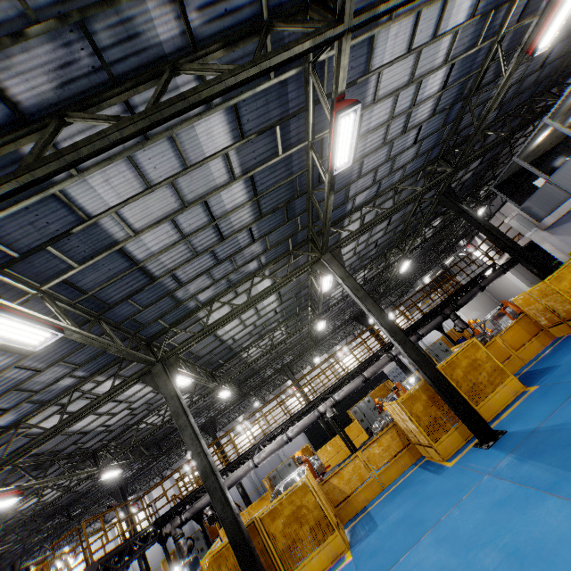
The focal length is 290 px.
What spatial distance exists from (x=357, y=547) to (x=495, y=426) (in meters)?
5.65

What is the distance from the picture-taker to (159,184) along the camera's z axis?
20.5 ft

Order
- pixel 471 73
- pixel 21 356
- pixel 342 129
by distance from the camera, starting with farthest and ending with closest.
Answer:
1. pixel 471 73
2. pixel 21 356
3. pixel 342 129

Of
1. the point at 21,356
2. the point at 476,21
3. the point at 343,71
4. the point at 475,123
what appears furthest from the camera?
the point at 475,123

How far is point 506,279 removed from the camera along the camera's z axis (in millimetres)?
22531

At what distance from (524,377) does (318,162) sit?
11.3 meters

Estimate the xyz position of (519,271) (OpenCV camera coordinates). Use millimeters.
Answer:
(17893, -1057, 21812)

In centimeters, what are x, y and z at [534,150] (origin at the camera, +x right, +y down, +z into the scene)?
(1313, -712, 1503)

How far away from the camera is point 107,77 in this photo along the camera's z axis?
4.46 meters

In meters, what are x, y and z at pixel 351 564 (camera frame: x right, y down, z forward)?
(1.81, 7.57, 7.75)

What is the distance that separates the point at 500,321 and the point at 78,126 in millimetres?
23744

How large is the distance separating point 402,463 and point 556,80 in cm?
2055

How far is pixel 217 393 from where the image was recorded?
56.4 feet

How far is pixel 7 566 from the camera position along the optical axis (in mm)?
20219

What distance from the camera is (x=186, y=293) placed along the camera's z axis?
1008 cm

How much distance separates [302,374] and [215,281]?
3162cm

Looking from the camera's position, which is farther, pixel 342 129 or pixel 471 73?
pixel 471 73

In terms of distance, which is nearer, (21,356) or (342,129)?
(342,129)

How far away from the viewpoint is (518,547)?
15.6 ft

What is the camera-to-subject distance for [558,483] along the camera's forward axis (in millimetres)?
5352

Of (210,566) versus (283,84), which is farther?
(210,566)

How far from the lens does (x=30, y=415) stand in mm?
9906

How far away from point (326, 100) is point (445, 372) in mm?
9793
